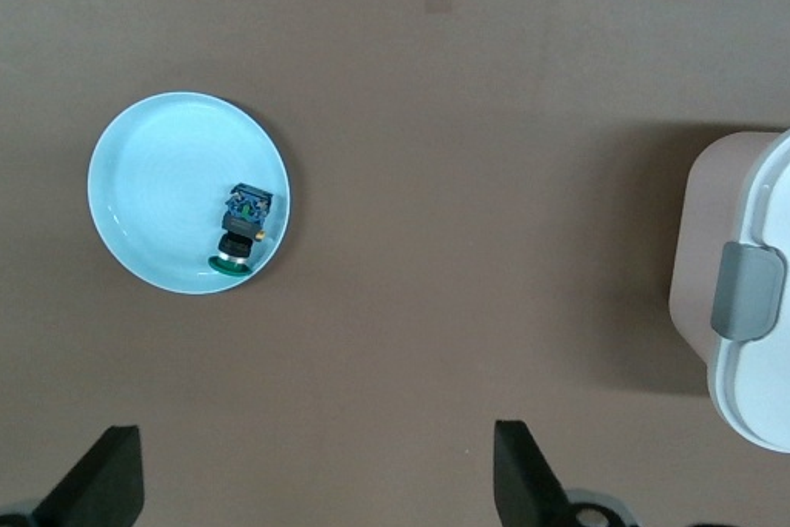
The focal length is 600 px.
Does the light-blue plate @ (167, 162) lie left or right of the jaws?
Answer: left
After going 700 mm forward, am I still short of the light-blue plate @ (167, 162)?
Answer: no
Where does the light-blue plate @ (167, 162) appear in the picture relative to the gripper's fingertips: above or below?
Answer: above
